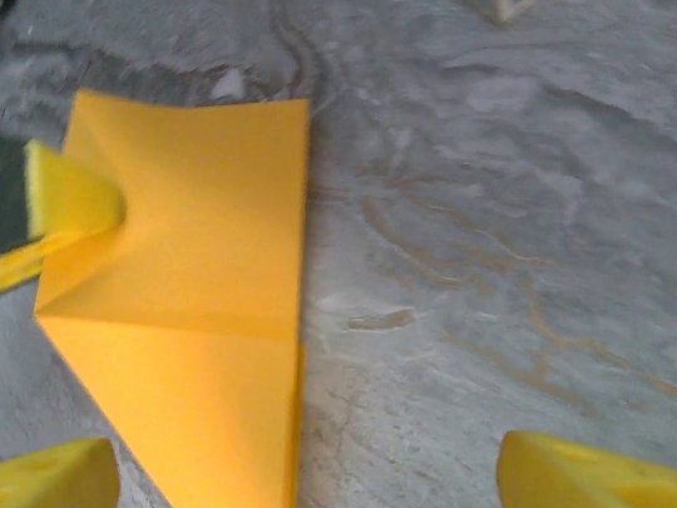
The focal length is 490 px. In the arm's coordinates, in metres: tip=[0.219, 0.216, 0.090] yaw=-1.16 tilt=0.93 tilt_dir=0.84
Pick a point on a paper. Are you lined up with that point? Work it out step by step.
Paper: pixel (171, 310)
Spot straight below the gripper: (423, 459)
Error right in the picture ~ -0.078 m
Error up in the picture ~ 0.054 m
Picture right, in the arm's axes = (cos(yaw), sin(yaw)) = (cos(-1.16), sin(-1.16)) = (0.399, -0.917)
Picture up, in the arm's axes = (-sin(yaw), cos(yaw)) = (0.917, 0.399)
Move = error right * picture right + error up * picture up = -0.078 * (0.399, -0.917) + 0.054 * (0.917, 0.399) = (0.018, 0.093) m
New position = tip + move = (0.219, 0.216) + (0.018, 0.093) = (0.237, 0.309) m
Length of the move = sqrt(0.018**2 + 0.093**2) = 0.095 m
Lined up (within 0.02 m)? 0.095 >= 0.02, so no
